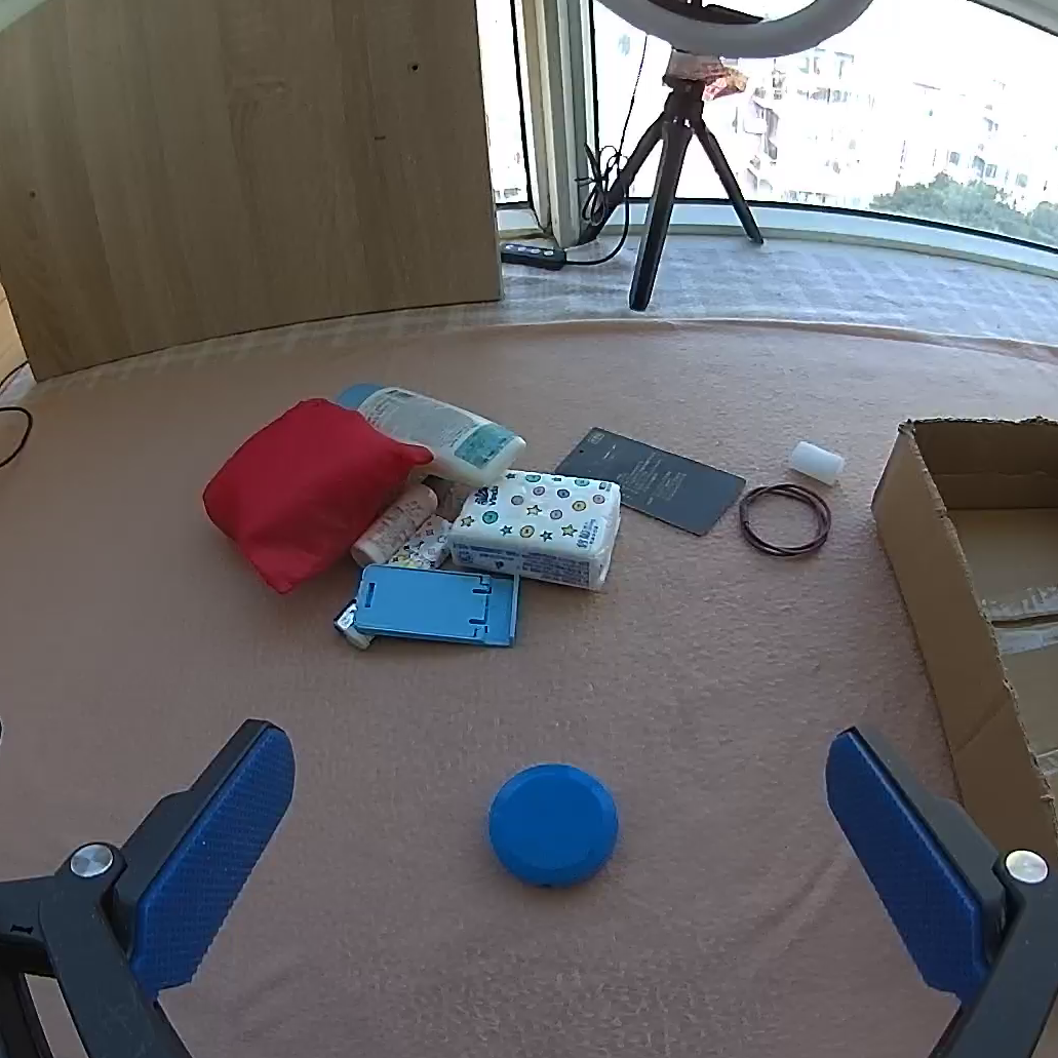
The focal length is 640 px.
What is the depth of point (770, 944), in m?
0.196
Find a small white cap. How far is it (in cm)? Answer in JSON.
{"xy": [809, 459], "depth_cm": 34.4}
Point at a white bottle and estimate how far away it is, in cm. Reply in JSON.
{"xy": [472, 449], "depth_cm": 31.6}
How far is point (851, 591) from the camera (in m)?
0.296
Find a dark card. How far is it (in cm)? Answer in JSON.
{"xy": [666, 486], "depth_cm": 34.7}
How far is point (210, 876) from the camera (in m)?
0.071
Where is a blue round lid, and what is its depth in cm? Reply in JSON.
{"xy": [552, 820], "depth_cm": 22.5}
